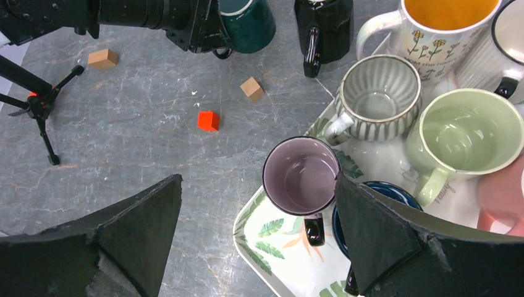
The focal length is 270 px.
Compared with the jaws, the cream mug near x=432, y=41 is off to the right.
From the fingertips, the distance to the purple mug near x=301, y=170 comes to 227 mm.
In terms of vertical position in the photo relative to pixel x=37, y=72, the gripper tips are further down.
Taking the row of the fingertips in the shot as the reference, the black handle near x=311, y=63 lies above it.
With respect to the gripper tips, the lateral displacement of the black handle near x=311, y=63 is 72 mm to the right.
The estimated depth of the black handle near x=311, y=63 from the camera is 368 mm.
